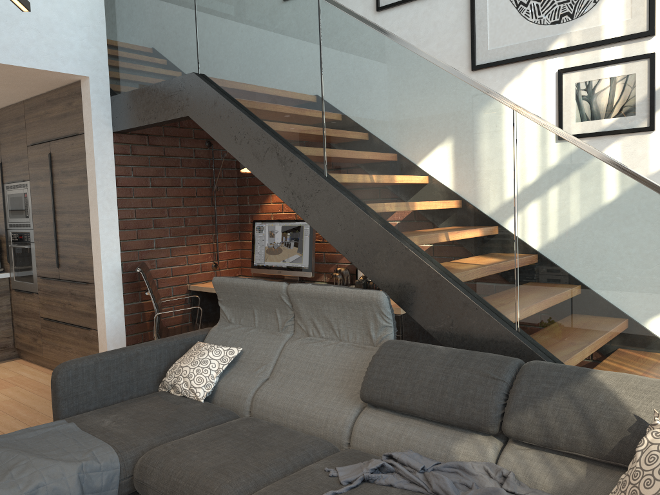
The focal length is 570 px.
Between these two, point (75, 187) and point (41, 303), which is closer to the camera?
point (75, 187)

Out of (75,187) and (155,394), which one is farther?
(75,187)

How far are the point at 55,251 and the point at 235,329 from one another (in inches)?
90.6

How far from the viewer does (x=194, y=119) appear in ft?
12.1

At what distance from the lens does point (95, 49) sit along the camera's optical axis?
4.25 m

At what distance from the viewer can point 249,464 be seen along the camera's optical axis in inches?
86.2

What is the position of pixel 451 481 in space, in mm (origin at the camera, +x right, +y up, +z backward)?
(407, -786, -1917)

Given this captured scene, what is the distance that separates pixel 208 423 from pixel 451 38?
2822 mm

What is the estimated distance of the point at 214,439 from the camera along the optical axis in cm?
244

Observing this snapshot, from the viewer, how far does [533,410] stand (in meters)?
2.02

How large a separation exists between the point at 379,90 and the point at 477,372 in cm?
142

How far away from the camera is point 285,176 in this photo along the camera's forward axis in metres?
3.20

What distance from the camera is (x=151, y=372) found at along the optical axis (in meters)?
3.18

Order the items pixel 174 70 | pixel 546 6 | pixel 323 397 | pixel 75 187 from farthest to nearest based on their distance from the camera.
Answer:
pixel 75 187, pixel 174 70, pixel 546 6, pixel 323 397

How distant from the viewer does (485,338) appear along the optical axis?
8.16 feet

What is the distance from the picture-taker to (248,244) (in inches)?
207

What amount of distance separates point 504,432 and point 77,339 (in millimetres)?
3758

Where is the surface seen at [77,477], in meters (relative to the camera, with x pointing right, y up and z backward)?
(-0.96, -0.87, -2.17)

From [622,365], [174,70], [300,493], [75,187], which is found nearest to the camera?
[300,493]

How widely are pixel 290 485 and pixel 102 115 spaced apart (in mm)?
3325

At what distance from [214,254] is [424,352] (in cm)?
308

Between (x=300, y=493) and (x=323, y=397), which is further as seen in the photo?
(x=323, y=397)

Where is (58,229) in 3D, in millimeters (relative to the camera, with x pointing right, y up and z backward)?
(-2247, 147, -4738)
